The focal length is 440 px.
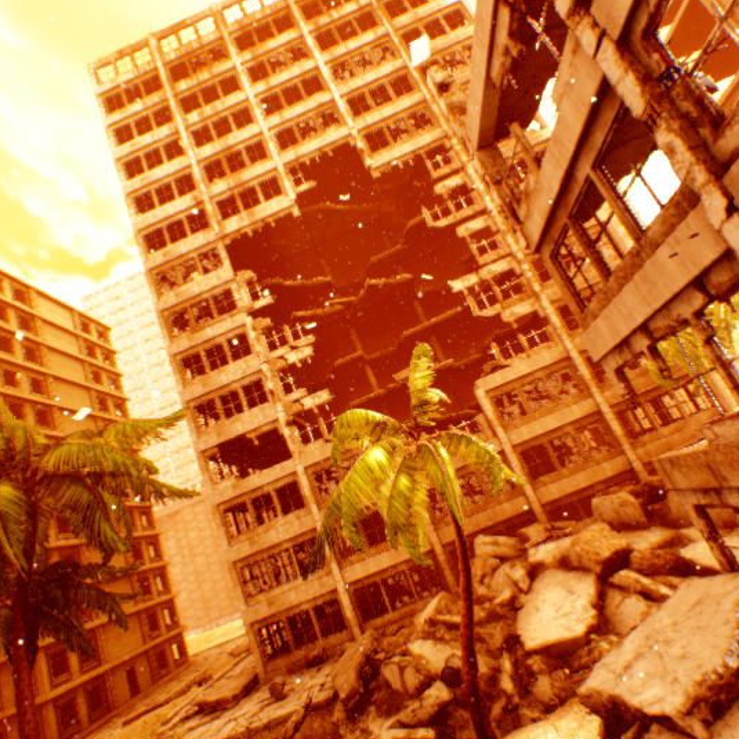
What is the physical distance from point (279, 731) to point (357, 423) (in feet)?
37.9

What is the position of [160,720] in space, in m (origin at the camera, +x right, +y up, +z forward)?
(-10.13, -17.08, 20.56)

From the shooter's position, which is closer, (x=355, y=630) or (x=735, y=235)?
(x=735, y=235)

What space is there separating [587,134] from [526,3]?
342 centimetres

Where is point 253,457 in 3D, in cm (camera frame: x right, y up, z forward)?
(-803, -619, 3034)

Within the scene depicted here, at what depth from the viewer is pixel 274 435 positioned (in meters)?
27.5

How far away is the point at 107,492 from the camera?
14.4 metres

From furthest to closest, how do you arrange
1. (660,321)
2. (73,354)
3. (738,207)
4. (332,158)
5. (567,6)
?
(73,354) → (332,158) → (660,321) → (567,6) → (738,207)

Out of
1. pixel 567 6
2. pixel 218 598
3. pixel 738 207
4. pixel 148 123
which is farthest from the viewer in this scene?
pixel 218 598

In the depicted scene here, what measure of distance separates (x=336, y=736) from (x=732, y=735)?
456 inches

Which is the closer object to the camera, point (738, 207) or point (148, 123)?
point (738, 207)

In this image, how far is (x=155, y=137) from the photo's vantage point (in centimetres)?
3041

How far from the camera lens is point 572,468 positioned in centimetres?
2083

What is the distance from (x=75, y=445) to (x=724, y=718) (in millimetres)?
13384

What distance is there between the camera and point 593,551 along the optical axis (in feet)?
45.9

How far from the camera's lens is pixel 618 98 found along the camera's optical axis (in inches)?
255

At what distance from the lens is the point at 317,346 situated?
3281 cm

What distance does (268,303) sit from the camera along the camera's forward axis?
84.6 feet

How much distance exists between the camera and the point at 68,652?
1134 inches

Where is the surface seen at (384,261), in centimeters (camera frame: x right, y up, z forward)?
(109, 755, 3182)

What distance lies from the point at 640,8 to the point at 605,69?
2.36ft

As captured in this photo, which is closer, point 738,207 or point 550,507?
point 738,207

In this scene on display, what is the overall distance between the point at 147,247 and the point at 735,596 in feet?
102
